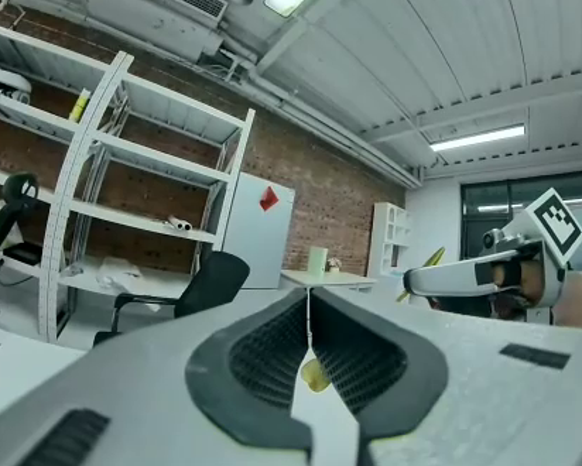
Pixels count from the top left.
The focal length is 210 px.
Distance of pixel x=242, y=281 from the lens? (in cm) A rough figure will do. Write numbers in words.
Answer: Eighty-eight centimetres.
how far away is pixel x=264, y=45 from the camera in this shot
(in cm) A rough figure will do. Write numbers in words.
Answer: One hundred sixty-one centimetres.
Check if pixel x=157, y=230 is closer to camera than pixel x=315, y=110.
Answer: Yes.
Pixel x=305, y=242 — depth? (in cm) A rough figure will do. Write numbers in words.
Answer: Two hundred seventy-six centimetres.
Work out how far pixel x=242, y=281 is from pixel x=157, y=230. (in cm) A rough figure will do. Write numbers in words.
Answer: Seventy-one centimetres.
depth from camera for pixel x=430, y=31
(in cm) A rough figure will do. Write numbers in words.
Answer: One hundred five centimetres.
